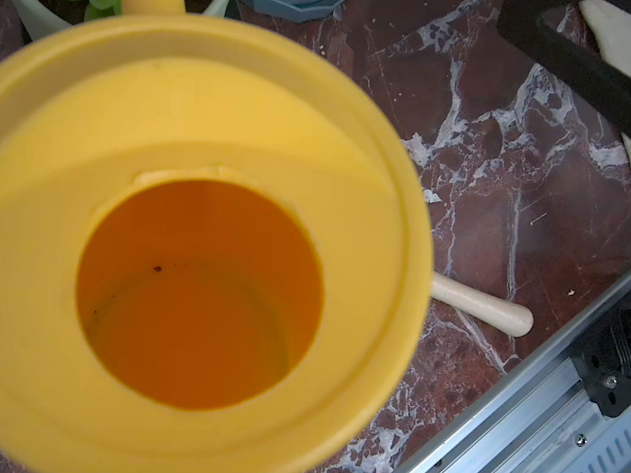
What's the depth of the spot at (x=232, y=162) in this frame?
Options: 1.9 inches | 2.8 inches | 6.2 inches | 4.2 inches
2.8 inches
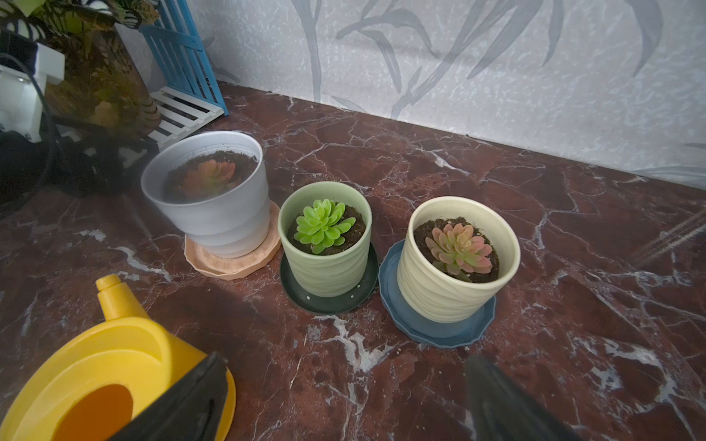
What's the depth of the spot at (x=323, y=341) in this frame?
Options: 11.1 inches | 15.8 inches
11.1 inches
